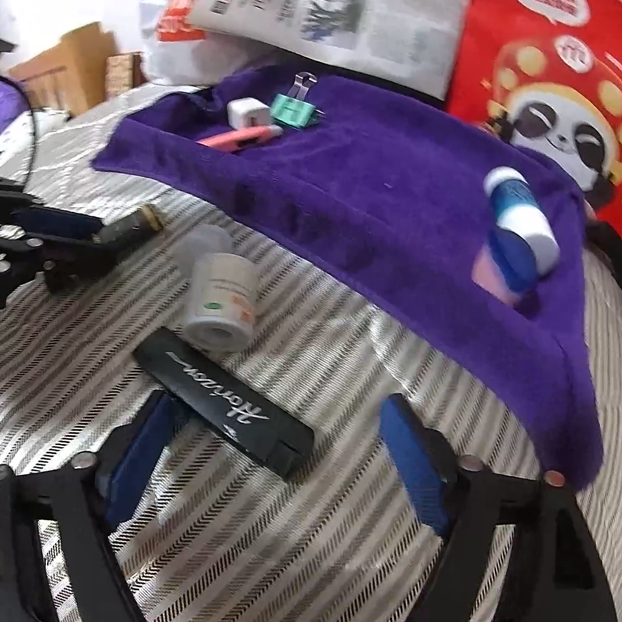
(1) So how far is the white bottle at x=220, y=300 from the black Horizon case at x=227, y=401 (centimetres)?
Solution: A straight line from the white bottle to the black Horizon case would be 3.6 cm long.
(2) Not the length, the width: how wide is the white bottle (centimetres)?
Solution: Measured across, the white bottle comes to 3.0 cm.
